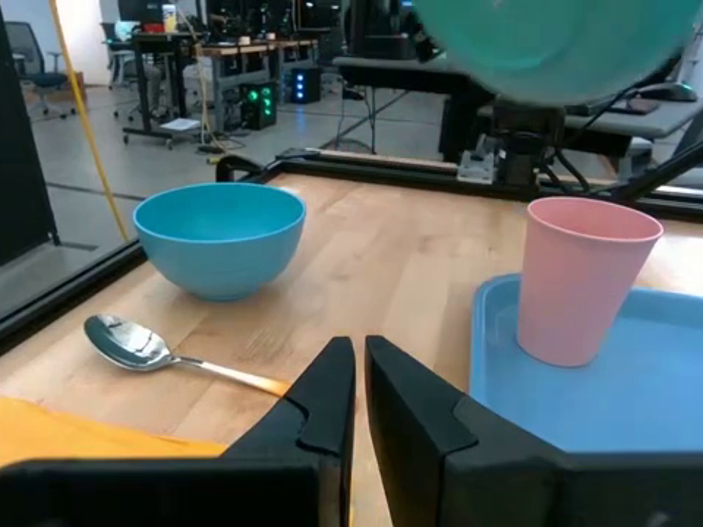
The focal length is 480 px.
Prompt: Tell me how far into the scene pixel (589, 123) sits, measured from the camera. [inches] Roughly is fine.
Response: Somewhere near 41 inches.

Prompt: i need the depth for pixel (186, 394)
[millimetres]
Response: 316 millimetres, roughly.

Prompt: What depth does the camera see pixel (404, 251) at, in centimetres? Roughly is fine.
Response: That's 56 centimetres.

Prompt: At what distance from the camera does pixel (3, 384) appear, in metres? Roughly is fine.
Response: I'd estimate 0.31 metres.

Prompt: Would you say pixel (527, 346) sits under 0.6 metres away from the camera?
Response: yes

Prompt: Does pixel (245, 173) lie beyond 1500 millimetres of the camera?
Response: no

